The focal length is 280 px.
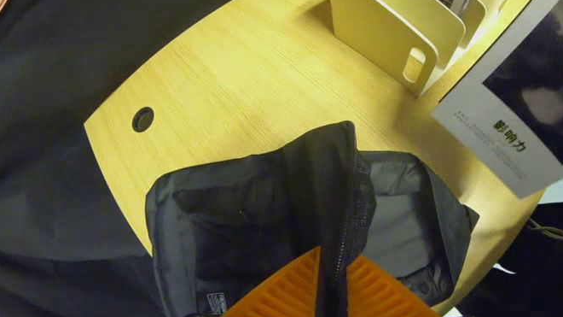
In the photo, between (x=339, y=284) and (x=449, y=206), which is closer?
(x=339, y=284)

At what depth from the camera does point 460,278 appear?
313mm

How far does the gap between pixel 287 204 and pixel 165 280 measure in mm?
216

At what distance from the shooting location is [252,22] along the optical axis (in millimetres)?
509

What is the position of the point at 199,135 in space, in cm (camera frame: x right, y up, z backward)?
(-14.3, 4.3, -45.7)

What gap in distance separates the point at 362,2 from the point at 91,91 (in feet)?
1.840

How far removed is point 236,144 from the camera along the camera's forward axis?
0.439 meters

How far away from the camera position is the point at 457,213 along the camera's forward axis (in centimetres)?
30.5

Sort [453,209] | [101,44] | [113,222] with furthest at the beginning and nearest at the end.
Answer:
[113,222] → [101,44] → [453,209]

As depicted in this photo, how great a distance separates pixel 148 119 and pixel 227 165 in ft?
0.756

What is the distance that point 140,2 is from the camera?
380mm

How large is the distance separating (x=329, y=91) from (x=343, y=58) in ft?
0.272

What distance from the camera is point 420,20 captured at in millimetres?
333

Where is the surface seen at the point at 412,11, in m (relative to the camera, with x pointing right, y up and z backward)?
(0.196, 0.260, -0.331)

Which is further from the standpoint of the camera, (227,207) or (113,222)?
(113,222)

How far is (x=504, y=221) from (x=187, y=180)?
19.58 inches

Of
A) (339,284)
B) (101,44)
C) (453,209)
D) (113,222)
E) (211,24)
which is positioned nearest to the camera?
(339,284)

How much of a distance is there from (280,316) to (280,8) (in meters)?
0.602

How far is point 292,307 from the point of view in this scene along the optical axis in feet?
0.303

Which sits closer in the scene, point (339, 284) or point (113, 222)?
point (339, 284)

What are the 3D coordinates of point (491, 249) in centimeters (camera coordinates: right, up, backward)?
(32.0, -17.0, -31.3)

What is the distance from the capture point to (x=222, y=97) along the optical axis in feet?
1.538

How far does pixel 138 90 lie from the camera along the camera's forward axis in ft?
1.684
